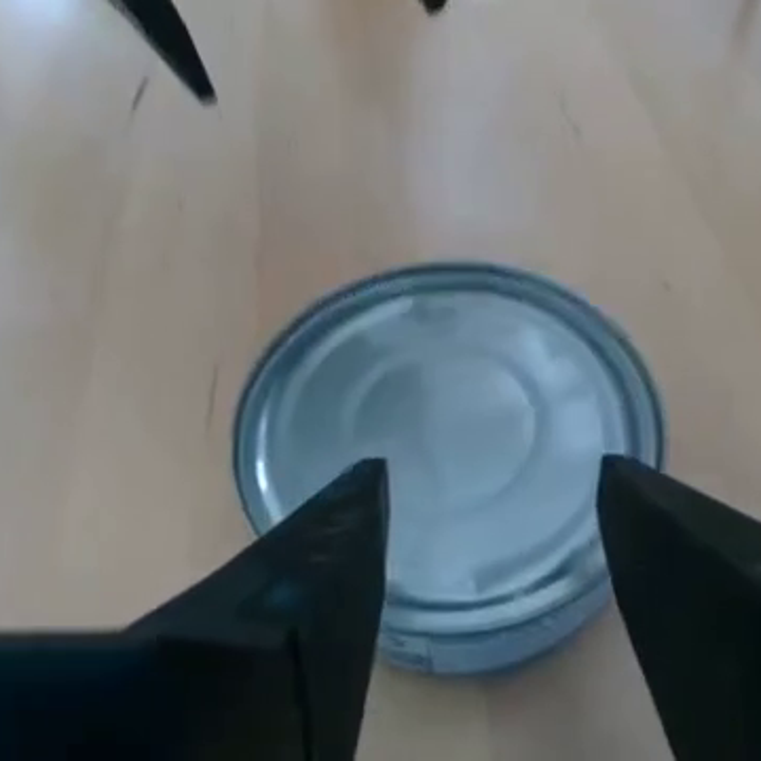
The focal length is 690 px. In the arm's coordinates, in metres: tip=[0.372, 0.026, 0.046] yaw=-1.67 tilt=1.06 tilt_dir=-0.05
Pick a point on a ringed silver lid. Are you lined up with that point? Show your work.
Ringed silver lid: pixel (451, 370)
Where the gripper would land if it went straight down: (483, 576)
Error right in the picture ≈ -0.005 m
Error up in the picture ≈ 0.045 m
Picture right, in the arm's axes = (cos(yaw), sin(yaw)) = (cos(-1.67), sin(-1.67)) = (-0.099, -0.995)
Picture up, in the arm's axes = (-sin(yaw), cos(yaw)) = (0.995, -0.099)
Move = error right × picture right + error up × picture up = -0.005 × (-0.099, -0.995) + 0.045 × (0.995, -0.099) = (0.045, 0.001) m
Goal = tip + move = (0.372, 0.026) + (0.045, 0.001) = (0.417, 0.027) m
Length of the move = √(0.045² + 0.001²) = 0.045 m
Lined up (within 0.02 m)? 0.045 ≥ 0.02, so no
